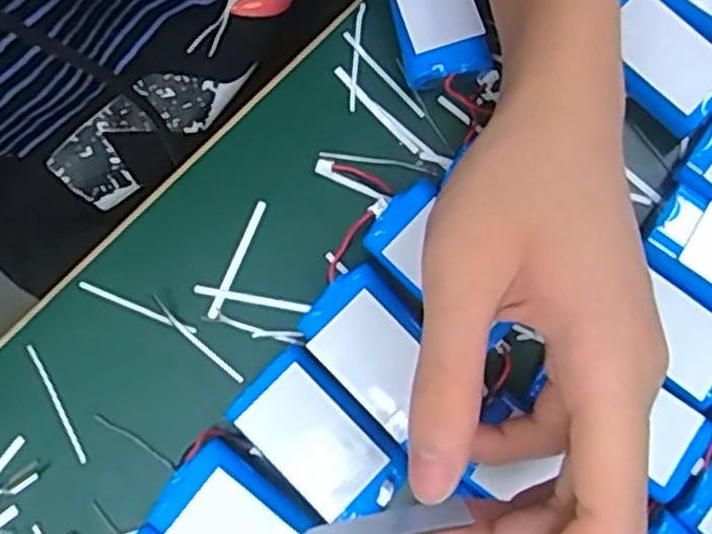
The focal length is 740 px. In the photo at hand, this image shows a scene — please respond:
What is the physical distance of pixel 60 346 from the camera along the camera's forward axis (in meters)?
0.314

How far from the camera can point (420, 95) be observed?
31.4cm

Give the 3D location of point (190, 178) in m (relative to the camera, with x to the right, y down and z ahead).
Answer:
(-0.068, -0.037, 0.317)

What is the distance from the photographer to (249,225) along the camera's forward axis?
314 mm

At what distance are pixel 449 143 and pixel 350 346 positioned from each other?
0.309ft

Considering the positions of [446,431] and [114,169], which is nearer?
[446,431]

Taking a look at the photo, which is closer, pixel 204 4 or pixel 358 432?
pixel 358 432

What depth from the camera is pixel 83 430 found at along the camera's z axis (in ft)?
1.014

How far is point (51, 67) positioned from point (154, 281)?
4.73 inches

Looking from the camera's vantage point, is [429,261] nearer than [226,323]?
Yes

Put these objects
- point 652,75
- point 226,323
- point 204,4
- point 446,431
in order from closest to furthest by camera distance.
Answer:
point 446,431 → point 652,75 → point 226,323 → point 204,4

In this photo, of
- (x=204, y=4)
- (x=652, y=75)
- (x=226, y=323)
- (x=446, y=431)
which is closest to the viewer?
(x=446, y=431)

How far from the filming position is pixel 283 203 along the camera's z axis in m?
0.313

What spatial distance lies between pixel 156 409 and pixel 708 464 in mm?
213

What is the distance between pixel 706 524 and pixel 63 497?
24.1 cm

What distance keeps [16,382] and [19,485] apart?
3.9cm

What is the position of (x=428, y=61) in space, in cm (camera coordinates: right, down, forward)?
(2.9, -8.3, 29.4)

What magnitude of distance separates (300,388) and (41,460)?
0.346 ft

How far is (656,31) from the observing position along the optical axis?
28.5cm

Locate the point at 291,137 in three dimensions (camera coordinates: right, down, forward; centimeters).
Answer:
(-2.7, -5.5, 31.5)

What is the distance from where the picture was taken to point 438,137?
31.1cm

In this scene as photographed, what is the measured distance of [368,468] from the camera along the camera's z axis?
28.0 centimetres

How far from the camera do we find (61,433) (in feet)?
1.017
